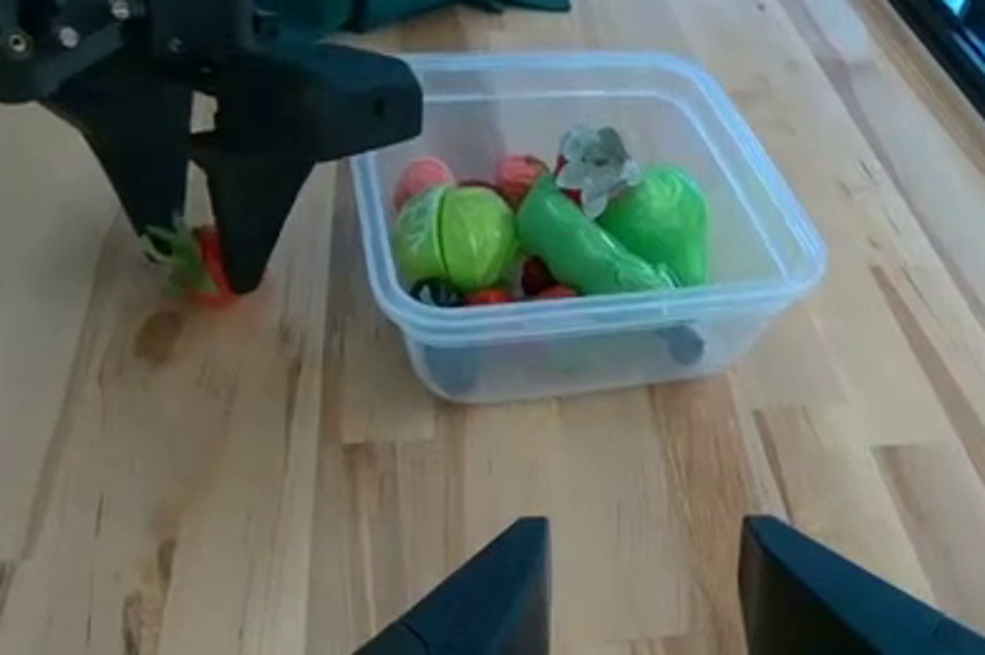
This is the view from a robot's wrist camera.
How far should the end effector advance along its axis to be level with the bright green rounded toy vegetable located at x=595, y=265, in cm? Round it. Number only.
24
